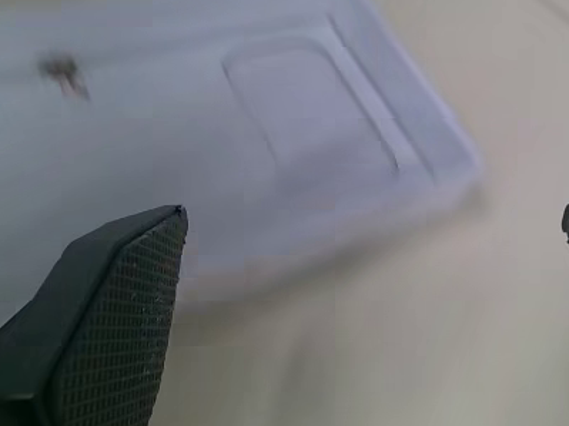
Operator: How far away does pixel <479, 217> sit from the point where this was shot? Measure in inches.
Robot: 7.5
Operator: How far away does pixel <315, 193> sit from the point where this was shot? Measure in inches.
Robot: 7.3
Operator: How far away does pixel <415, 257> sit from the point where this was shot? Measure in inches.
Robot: 7.0
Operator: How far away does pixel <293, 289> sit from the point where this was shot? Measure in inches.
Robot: 6.5
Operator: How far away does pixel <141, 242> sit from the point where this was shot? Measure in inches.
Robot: 3.3
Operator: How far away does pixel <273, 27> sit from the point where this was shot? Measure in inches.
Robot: 8.8
